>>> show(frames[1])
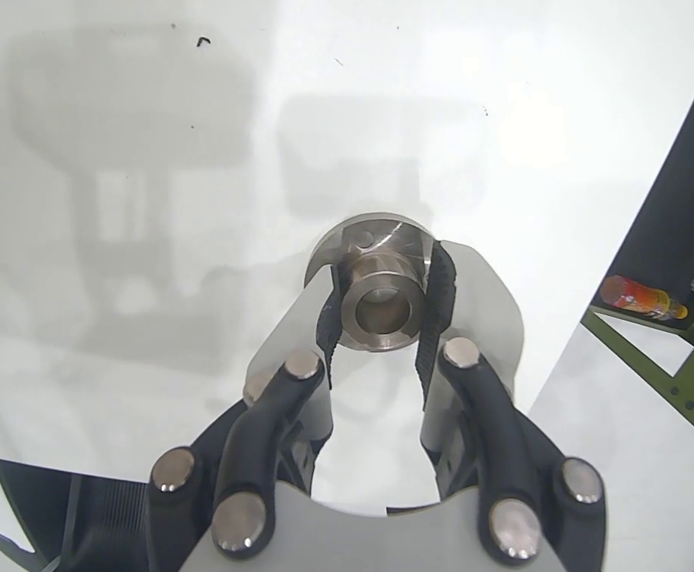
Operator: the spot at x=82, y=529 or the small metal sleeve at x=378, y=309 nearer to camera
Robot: the small metal sleeve at x=378, y=309
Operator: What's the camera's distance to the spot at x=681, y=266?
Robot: 0.677 meters
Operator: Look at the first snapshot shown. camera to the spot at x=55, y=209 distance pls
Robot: 0.131 meters
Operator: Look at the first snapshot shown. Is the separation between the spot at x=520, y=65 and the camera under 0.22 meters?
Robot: yes
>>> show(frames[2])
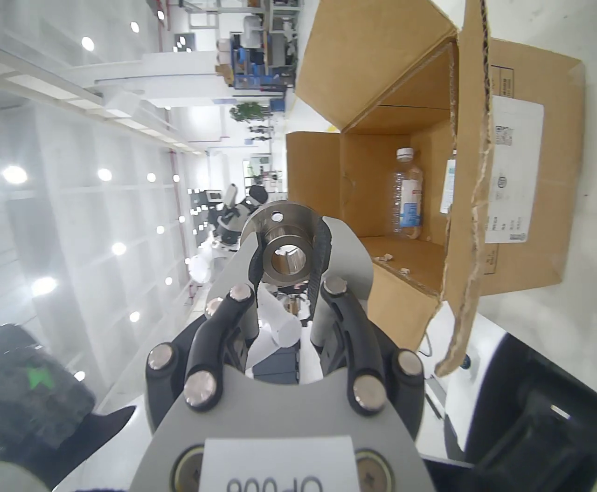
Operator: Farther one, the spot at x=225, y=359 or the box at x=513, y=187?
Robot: the box at x=513, y=187
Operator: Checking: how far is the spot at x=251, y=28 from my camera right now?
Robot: 4.255 meters
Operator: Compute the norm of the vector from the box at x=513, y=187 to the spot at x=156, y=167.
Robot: 7.778 meters
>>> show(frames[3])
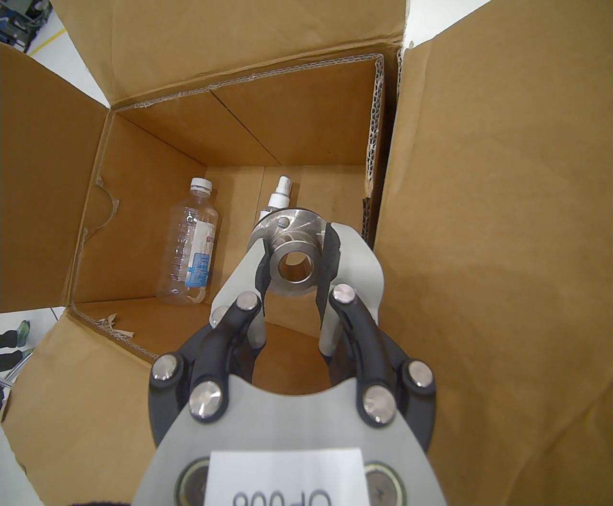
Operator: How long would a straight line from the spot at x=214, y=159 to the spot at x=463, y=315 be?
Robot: 0.360 meters
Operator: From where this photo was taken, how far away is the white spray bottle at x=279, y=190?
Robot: 0.304 meters
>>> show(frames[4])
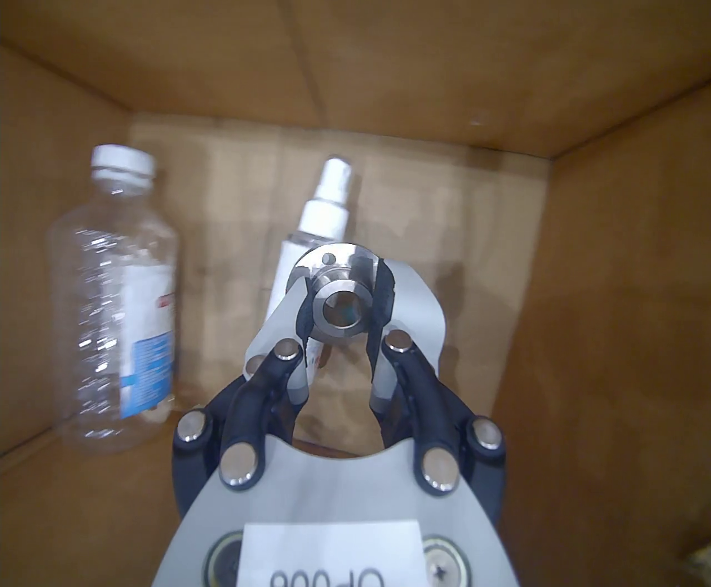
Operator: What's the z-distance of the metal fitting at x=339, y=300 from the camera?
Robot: 0.127 meters
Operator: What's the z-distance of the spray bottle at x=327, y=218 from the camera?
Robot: 0.151 meters
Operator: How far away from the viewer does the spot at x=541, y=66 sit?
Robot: 0.086 meters
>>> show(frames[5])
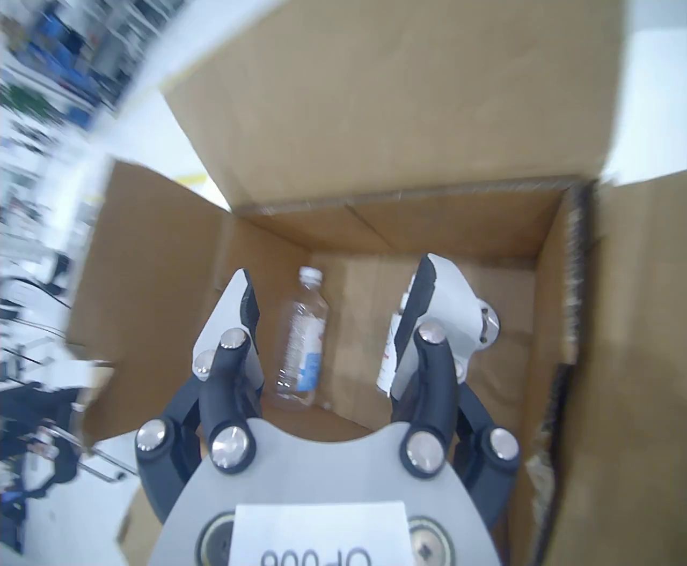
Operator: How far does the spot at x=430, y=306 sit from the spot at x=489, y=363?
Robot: 0.221 meters
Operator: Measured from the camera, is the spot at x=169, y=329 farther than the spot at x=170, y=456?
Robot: yes
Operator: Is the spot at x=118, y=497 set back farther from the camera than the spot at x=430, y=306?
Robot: yes
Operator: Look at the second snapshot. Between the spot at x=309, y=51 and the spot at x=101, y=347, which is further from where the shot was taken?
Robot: the spot at x=101, y=347
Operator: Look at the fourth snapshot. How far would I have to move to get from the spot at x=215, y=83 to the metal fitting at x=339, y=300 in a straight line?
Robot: 0.131 meters
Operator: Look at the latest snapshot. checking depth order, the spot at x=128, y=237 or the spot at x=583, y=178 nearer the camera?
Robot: the spot at x=583, y=178
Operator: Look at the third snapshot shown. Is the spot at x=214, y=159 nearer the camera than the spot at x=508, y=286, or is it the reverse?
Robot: the spot at x=508, y=286
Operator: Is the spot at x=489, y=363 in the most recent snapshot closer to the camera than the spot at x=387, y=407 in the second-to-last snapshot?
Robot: no
